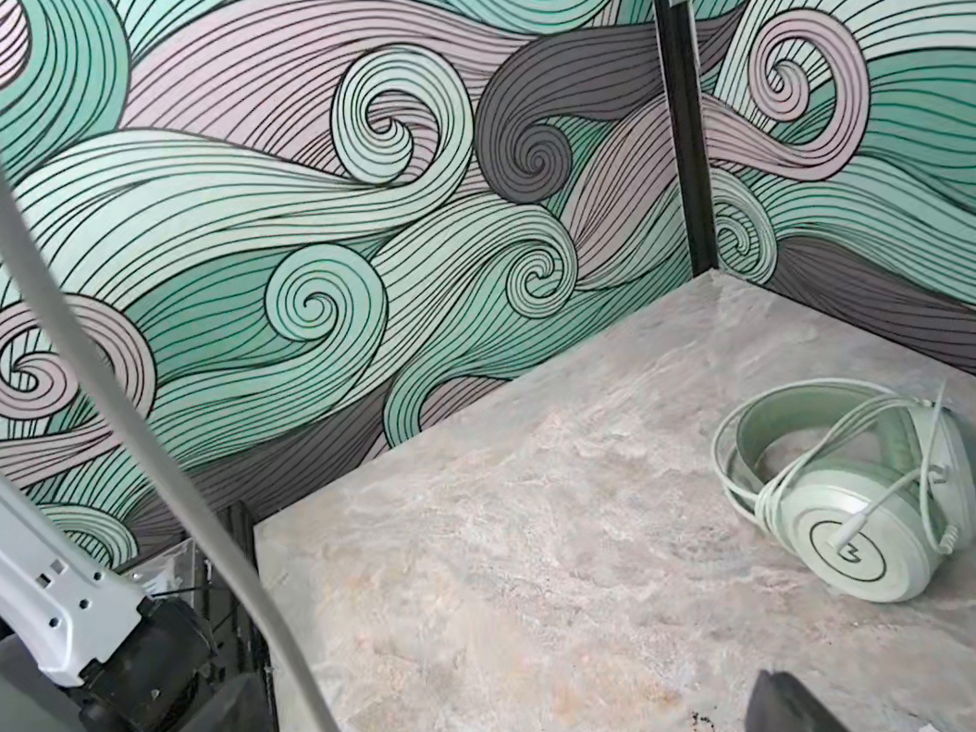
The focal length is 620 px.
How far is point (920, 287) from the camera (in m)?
0.660
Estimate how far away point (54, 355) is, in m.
0.664
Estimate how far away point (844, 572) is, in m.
0.463
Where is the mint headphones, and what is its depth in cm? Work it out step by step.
Location: (862, 495)
Opposite edges: (782, 546), (929, 401)
Span in the image = √((929 - 782)² + (546 - 401)²) = 206 px
True span ≈ 15.1 cm
Depth = focal length × true span / span in the image = 620 × 15.1 / 206 = 45.4 cm
